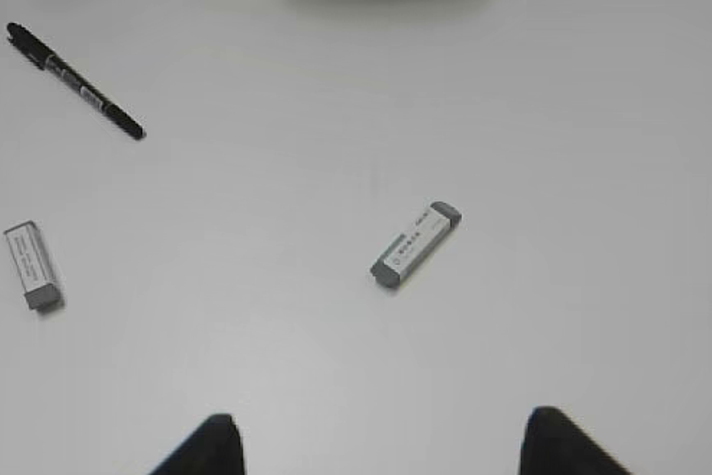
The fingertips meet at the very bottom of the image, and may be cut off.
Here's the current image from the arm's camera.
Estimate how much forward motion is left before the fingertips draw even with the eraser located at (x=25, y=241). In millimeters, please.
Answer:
281 mm ahead.
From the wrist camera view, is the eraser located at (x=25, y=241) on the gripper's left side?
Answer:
yes
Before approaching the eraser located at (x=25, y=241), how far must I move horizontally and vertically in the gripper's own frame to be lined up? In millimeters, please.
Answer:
Go 194 mm left and 50 mm down.
